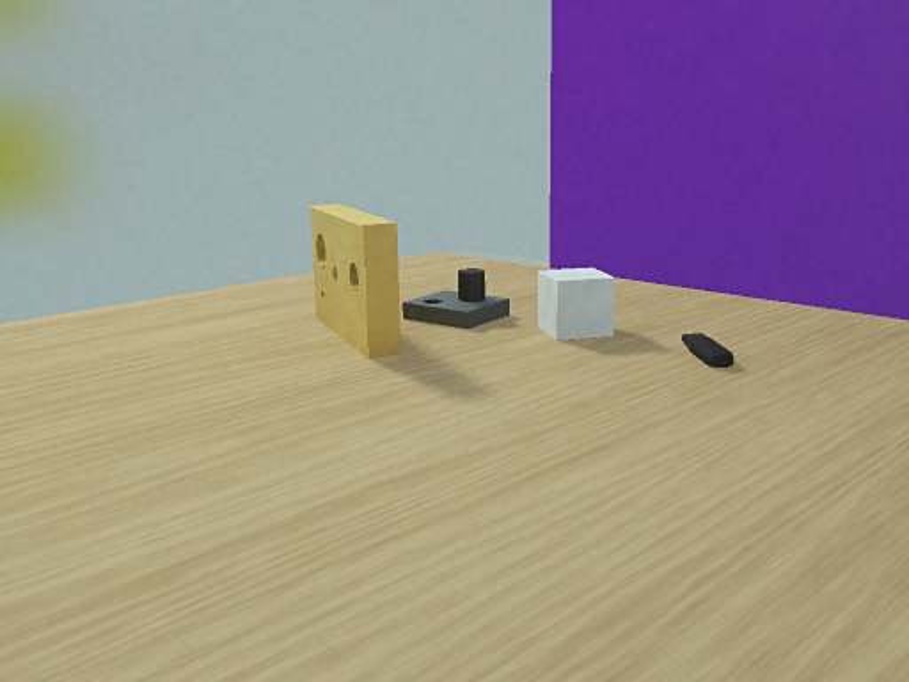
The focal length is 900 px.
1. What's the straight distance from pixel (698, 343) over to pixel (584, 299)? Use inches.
3.4
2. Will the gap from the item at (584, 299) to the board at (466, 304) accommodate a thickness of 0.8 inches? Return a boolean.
true
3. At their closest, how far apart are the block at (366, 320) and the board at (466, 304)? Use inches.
1.4
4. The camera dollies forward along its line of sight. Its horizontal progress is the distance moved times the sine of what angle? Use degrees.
75
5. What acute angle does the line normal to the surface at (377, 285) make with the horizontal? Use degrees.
0
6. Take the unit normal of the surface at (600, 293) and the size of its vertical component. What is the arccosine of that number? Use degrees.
90
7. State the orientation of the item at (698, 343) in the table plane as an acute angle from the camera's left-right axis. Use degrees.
85
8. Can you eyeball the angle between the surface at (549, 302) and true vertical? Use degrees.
0
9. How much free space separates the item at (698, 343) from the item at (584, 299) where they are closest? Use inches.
2.0
